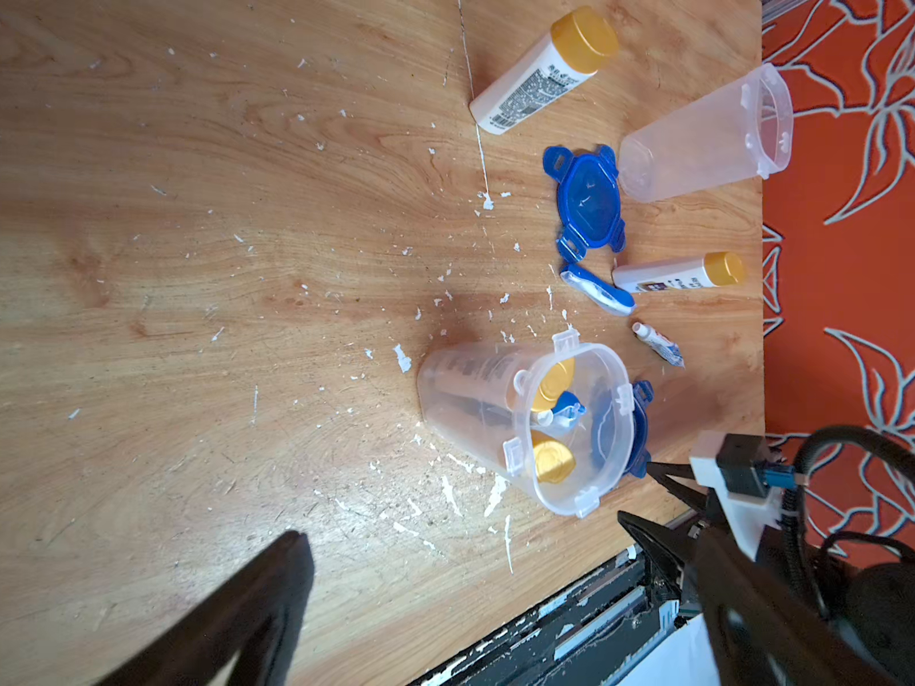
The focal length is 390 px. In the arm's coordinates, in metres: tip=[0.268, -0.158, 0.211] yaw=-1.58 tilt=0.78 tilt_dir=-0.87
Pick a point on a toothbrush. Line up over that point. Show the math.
Toothbrush: at (597, 290)
Going straight down, the gripper lands at: (325, 417)
Offset right in the image ≈ 0.247 m
Offset up in the image ≈ 0.091 m
Image right, in the arm's axes = (cos(yaw), sin(yaw)) = (cos(-1.58), sin(-1.58)) = (-0.009, -1.000)
Image up, in the arm's axes = (-sin(yaw), cos(yaw)) = (1.000, -0.009)
Move = offset right · image right + offset up · image up = 0.247 · (-0.009, -1.000) + 0.091 · (1.000, -0.009) = (0.089, -0.248) m
New position = tip + move = (0.268, -0.158) + (0.089, -0.248) = (0.357, -0.406) m
Distance to move = √(0.089² + (-0.248)²) = 0.263 m
Lined up to begin with (within 0.02 m)? 0.263 ≥ 0.02, so no
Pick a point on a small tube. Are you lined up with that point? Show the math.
Small tube: at (657, 344)
Going straight down, the gripper lands at: (325, 417)
Offset right in the image ≈ 0.347 m
Offset up in the image ≈ 0.039 m
Image right, in the arm's axes = (cos(yaw), sin(yaw)) = (cos(-1.58), sin(-1.58)) = (-0.009, -1.000)
Image up, in the arm's axes = (-sin(yaw), cos(yaw)) = (1.000, -0.009)
Move = offset right · image right + offset up · image up = 0.347 · (-0.009, -1.000) + 0.039 · (1.000, -0.009) = (0.036, -0.347) m
New position = tip + move = (0.268, -0.158) + (0.036, -0.347) = (0.304, -0.505) m
Distance to move = √(0.036² + (-0.347)²) = 0.349 m
Lined up (within 0.02 m)? 0.349 ≥ 0.02, so no
